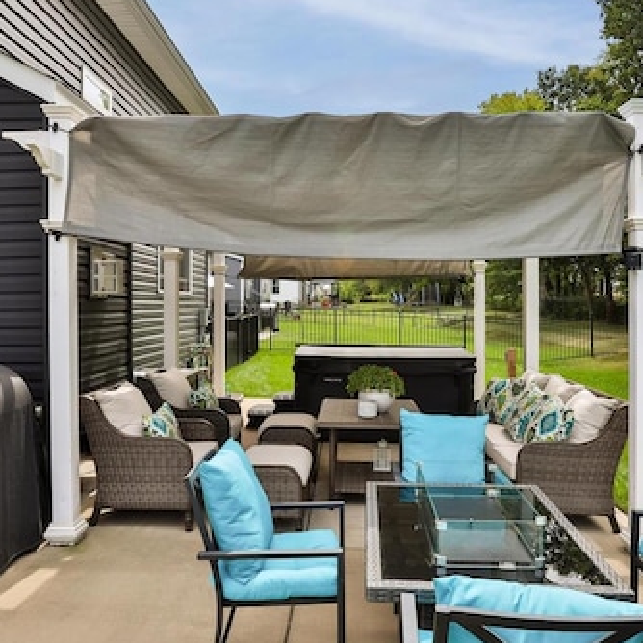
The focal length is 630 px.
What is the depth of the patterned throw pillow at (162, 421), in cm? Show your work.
Opposite edges: (142, 422), (178, 422)
Real size ≈ 28.6 cm
Size in the image = 178 − 142 = 36 px
Depth = focal length × real size / size in the image = 630 × 28.6 / 36 = 500.5 cm
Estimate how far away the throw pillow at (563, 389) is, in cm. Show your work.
Opposite edges: (548, 375), (581, 390)
Real size ≈ 33.5 cm
Size in the image = √((581 − 548)² + (390 − 375)²) = 36 px
Depth = focal length × real size / size in the image = 630 × 33.5 / 36 = 586.2 cm
